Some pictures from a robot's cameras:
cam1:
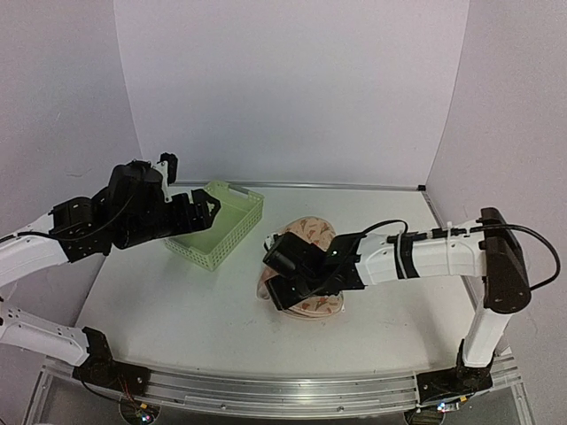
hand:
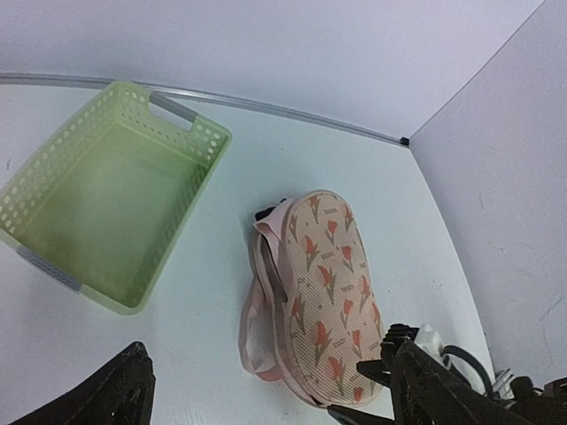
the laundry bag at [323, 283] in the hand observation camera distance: 0.378 m.
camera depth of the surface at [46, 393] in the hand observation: 0.222 m.
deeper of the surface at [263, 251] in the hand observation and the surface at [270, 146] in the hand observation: The surface at [270, 146] in the hand observation.
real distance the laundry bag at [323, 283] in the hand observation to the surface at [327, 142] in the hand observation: 0.379 m.
